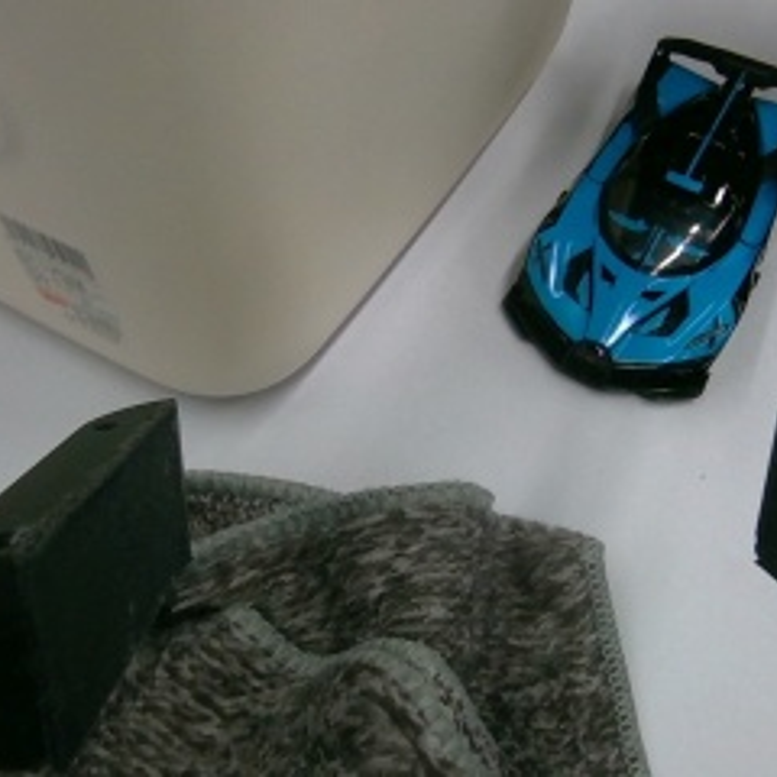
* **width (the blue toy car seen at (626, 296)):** 2.5in
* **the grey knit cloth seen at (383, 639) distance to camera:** 5.4in
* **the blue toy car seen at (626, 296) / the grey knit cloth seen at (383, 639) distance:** 5.0in
